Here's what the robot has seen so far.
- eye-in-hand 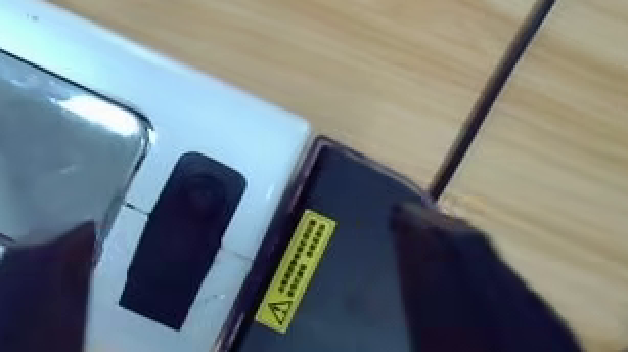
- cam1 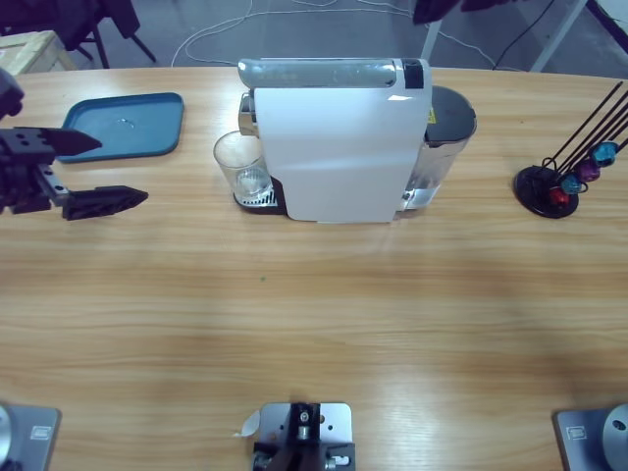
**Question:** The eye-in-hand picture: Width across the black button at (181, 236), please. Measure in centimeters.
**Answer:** About 2.1 centimeters

